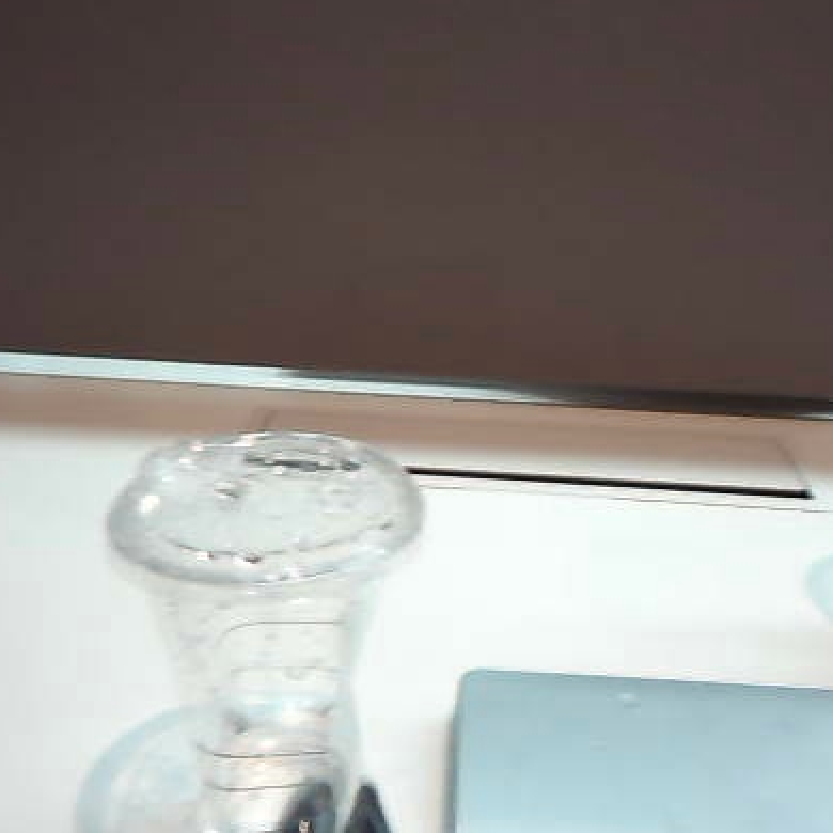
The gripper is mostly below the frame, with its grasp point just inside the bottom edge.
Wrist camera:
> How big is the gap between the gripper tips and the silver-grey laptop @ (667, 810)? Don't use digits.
Twenty-nine centimetres
